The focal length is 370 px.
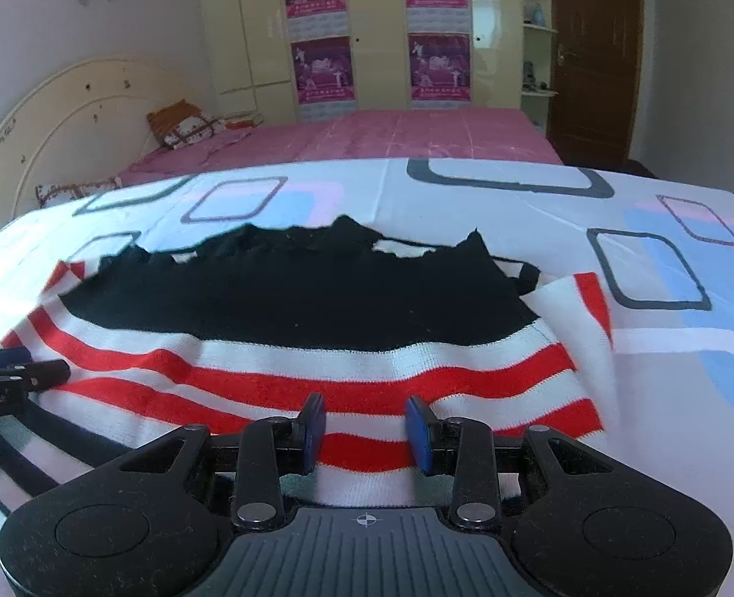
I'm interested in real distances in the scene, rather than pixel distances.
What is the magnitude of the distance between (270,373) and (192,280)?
0.125m

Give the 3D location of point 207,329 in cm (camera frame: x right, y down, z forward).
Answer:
(-9.2, 1.7, 20.2)

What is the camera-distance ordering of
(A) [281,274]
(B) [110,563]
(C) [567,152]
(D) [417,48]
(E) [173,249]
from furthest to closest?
(C) [567,152] → (D) [417,48] → (E) [173,249] → (A) [281,274] → (B) [110,563]

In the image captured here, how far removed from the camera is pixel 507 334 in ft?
0.614

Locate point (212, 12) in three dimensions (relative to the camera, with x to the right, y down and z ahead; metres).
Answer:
(-1.013, -1.907, 1.768)

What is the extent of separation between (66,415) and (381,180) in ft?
1.174

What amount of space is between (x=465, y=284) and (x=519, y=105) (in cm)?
242.0

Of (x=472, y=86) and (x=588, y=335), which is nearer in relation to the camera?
(x=588, y=335)

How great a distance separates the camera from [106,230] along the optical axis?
1.289 feet

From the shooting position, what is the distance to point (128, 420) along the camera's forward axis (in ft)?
0.484

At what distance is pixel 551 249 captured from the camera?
27.1 centimetres

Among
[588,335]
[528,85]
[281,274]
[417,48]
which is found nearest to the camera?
[588,335]

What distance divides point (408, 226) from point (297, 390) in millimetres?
185

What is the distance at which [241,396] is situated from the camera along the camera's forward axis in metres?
0.166

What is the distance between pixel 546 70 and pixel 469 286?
2.860 meters

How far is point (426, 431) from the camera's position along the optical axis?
0.309 ft

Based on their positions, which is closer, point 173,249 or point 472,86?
point 173,249

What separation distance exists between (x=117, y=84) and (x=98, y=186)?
0.615 meters

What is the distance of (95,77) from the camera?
43.17 inches

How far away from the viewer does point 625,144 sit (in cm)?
240.1

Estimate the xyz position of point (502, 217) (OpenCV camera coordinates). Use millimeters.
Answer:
(121, -73, 314)

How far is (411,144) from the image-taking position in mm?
1202

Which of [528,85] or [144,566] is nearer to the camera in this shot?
[144,566]
